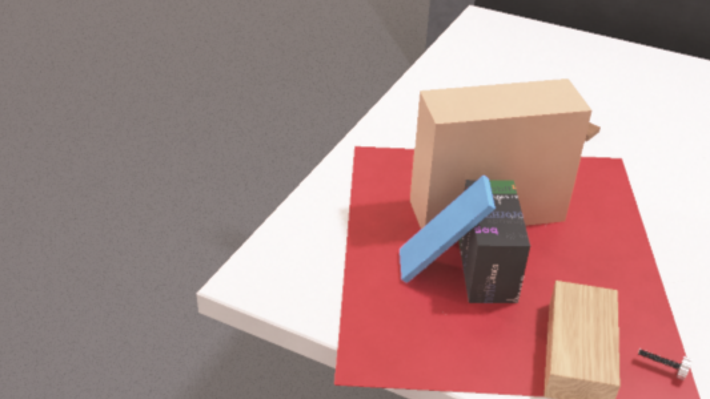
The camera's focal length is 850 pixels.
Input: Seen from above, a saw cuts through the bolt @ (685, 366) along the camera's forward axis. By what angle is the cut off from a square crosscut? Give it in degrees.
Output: 28
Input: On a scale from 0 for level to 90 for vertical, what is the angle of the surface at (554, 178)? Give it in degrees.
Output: 90
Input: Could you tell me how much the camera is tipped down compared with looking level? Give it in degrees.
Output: 38
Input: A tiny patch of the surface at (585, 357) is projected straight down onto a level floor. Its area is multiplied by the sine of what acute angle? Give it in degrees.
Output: 90
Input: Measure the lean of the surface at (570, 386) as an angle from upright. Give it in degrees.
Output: 0
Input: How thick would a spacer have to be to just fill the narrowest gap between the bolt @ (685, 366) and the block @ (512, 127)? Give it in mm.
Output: 189
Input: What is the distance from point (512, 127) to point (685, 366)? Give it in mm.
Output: 262
